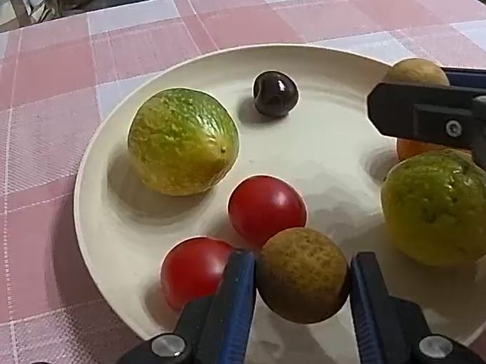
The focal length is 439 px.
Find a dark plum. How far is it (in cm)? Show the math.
Position in the image: (276, 94)
Endpoints: (275, 71), (275, 119)
Span in pixels = 119 - 71 = 48 px
Physical span ≈ 2.7 cm
Distance = focal length · physical span / span in pixels = 439 · 2.7 / 48 = 24.7 cm
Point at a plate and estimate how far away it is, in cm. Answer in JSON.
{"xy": [315, 74], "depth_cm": 26.5}
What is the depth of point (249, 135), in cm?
23.7
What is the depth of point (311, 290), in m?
0.12
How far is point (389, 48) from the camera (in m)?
0.33
